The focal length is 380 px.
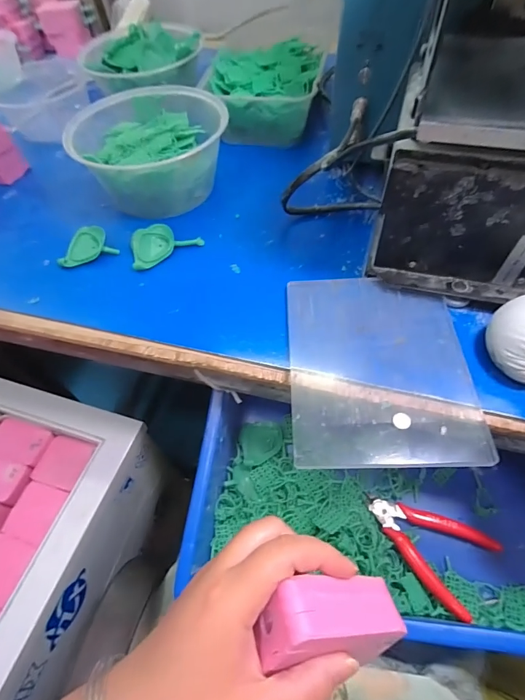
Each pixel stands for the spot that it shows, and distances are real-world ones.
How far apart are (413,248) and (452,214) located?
0.043 metres

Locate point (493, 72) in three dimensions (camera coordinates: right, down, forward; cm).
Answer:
(15.5, -18.7, 25.6)

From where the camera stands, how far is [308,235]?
1.306 ft

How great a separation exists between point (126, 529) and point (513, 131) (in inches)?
21.30

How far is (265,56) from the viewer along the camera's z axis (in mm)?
501

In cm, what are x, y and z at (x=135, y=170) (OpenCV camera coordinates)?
(-12.1, -17.1, 36.1)

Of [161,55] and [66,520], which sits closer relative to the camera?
[66,520]

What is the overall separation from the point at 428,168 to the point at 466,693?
40.1cm

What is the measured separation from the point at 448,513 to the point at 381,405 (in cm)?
17.4

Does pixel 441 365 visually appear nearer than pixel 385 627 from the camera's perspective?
No

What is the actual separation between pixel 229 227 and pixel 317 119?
0.680 ft

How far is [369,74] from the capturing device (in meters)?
0.359

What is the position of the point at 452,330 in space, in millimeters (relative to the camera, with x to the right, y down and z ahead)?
(155, -16, 308)

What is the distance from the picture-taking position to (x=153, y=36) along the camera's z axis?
0.482 metres

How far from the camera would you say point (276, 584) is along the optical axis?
0.600 feet

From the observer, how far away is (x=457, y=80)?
0.832 ft

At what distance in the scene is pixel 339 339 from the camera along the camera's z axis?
0.318 metres

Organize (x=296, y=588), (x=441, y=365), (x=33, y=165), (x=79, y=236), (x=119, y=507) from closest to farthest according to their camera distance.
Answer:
1. (x=296, y=588)
2. (x=441, y=365)
3. (x=79, y=236)
4. (x=119, y=507)
5. (x=33, y=165)

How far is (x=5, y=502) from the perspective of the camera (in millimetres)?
434

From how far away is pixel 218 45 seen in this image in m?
0.519

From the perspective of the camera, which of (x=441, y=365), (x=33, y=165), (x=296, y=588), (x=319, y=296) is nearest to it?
(x=296, y=588)

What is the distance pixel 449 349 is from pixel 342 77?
28.2 cm

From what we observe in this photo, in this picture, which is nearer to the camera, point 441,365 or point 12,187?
point 441,365
